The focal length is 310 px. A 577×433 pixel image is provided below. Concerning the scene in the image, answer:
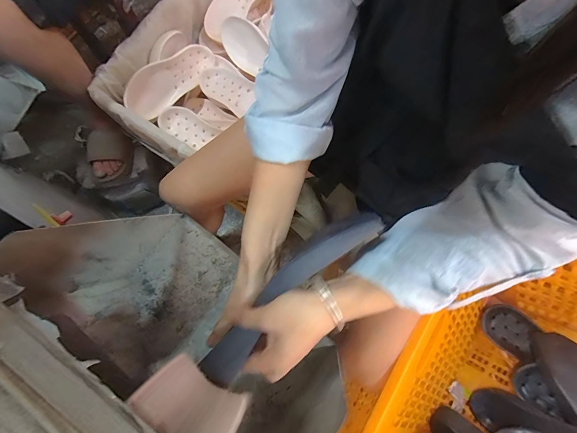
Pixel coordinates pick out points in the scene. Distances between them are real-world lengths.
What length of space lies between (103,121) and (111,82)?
14.5 centimetres

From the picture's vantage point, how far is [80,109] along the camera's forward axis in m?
1.114

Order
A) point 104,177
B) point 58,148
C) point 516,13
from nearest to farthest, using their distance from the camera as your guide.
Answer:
point 516,13
point 104,177
point 58,148

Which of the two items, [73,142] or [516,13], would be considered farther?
[73,142]

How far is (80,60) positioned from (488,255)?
2.686 feet

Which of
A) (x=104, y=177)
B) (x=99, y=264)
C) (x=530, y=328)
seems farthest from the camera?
(x=104, y=177)

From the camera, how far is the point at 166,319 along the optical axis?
62.4 centimetres

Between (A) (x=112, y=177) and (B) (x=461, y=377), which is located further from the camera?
(A) (x=112, y=177)

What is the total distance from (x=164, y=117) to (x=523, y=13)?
742mm

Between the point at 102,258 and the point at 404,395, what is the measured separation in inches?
21.57

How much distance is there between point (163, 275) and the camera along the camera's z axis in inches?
24.66

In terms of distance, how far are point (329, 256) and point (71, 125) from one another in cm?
121.8

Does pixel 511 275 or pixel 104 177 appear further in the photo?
pixel 104 177

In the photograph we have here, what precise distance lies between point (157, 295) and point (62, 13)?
551mm

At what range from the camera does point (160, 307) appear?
0.625m

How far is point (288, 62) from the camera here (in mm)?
290

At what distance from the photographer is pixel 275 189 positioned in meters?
0.344

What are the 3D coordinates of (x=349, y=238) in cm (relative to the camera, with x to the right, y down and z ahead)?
(5.6, 2.0, 28.7)

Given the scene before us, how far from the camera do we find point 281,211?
1.145 feet

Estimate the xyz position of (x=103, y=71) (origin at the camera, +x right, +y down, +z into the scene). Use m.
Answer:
(-0.428, -0.334, 0.692)

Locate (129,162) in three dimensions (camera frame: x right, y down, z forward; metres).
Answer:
(-0.457, -0.157, 0.872)

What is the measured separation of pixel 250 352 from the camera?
1.020 feet

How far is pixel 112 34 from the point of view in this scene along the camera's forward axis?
1059mm
